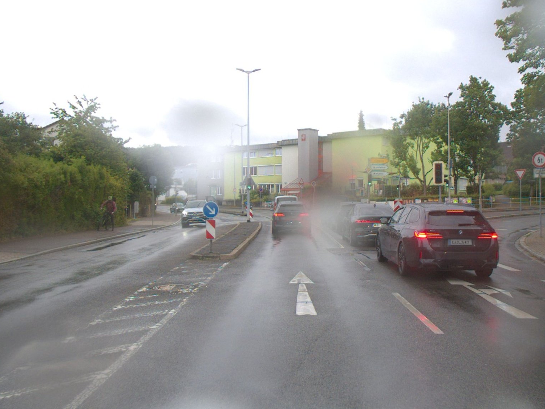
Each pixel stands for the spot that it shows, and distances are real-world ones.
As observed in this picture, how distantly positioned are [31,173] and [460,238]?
1848 cm

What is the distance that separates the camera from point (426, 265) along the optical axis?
36.6ft

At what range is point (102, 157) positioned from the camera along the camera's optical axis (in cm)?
4014

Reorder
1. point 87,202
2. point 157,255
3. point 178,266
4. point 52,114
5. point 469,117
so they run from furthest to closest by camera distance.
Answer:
point 469,117 > point 52,114 > point 87,202 > point 157,255 > point 178,266

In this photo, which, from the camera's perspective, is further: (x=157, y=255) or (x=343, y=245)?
(x=343, y=245)

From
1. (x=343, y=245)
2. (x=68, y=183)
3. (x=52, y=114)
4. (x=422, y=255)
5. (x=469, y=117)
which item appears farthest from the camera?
(x=469, y=117)

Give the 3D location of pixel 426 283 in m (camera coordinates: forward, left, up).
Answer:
(11.13, -3.01, -1.47)

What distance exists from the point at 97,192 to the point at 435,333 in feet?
81.6

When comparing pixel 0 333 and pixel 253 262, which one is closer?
pixel 0 333

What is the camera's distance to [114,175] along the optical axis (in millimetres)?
39861

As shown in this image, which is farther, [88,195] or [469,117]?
[469,117]

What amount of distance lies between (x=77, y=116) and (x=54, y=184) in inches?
1305

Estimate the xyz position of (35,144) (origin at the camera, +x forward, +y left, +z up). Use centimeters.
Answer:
(3886, 1565, 378)

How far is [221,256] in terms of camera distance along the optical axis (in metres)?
15.3

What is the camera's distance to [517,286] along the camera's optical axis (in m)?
10.4

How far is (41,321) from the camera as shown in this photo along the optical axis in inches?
300

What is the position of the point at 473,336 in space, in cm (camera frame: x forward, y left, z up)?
(1094, -387, -242)

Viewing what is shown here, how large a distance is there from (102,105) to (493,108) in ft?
142

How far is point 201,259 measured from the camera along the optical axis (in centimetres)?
1529

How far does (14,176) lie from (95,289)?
13.0m

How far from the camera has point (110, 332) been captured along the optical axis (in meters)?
6.78

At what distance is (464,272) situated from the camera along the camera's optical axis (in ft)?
36.3

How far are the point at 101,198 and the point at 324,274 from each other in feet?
77.9
